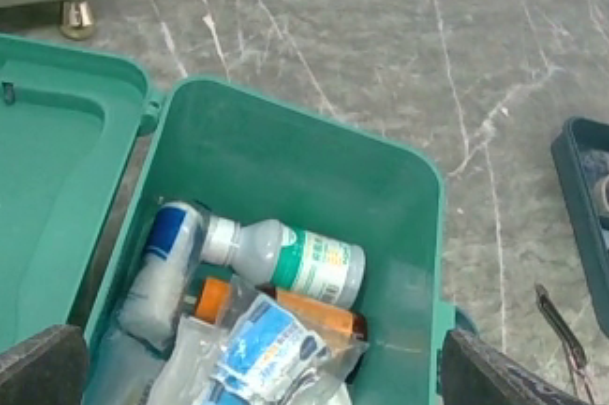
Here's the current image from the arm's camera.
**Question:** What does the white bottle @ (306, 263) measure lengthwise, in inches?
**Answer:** ~3.9 inches.

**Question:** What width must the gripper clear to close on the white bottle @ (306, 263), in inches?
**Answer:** ~1.4 inches.

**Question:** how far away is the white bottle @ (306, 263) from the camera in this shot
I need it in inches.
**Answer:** ~17.5 inches.

